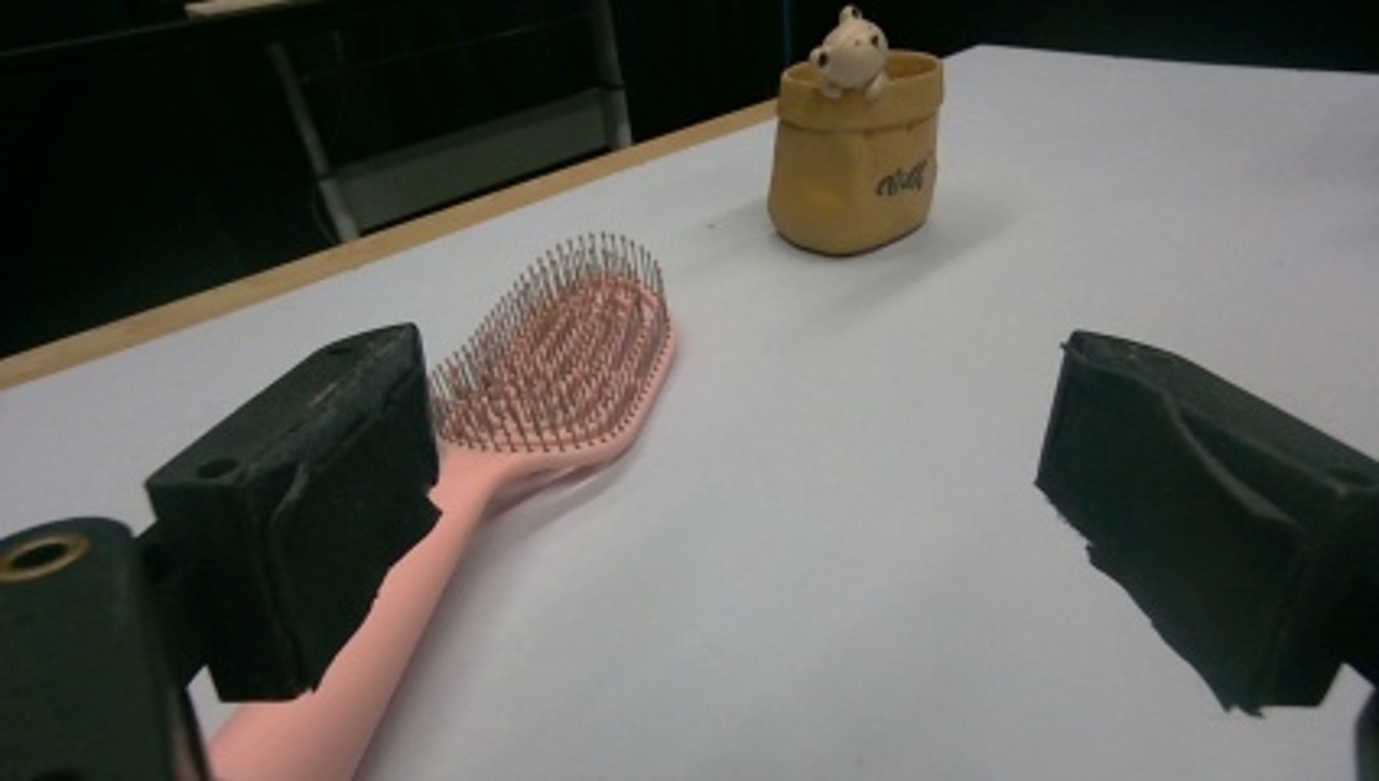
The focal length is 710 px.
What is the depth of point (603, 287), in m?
0.30
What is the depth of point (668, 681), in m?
0.17
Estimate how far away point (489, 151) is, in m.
1.70
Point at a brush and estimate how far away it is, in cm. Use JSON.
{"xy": [544, 392], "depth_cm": 24.7}
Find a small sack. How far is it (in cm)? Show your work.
Location: (853, 170)
Opposite edges: (776, 145), (935, 158)
Size in the image = sqrt((935 - 776)^2 + (158 - 145)^2) = 160 px
True size ≈ 7.6 cm
Distance = focal length * true size / size in the image = 710 * 7.6 / 160 = 33.7 cm
